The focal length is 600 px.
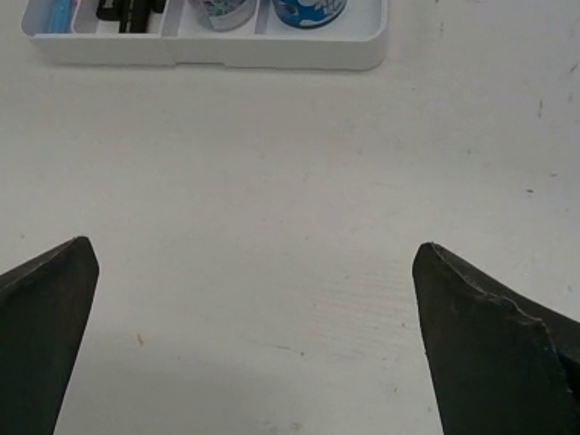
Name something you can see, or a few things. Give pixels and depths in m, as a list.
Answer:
- tray (248, 55): 0.487 m

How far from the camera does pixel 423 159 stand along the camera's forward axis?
456 millimetres

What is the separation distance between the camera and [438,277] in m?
0.130

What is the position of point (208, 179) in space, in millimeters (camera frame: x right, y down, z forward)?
(-65, -31, 477)

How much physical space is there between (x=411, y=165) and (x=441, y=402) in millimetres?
342

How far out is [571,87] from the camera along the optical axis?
1.498 feet

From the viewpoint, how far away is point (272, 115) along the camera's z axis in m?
0.487

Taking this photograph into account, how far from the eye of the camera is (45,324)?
0.120 m

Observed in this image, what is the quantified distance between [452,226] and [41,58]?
1.294 feet

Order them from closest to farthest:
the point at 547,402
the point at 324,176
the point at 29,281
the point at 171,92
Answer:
the point at 547,402 < the point at 29,281 < the point at 324,176 < the point at 171,92

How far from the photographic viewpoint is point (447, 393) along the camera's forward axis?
124 mm

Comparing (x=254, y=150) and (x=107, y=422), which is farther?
(x=254, y=150)

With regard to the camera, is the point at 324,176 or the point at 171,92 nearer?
the point at 324,176

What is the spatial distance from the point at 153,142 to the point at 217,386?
205 millimetres

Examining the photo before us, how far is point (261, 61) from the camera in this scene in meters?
0.491

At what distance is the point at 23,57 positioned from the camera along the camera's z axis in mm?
546

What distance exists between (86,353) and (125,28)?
0.904 ft

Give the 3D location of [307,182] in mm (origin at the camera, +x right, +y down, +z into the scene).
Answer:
(13, -27, 463)
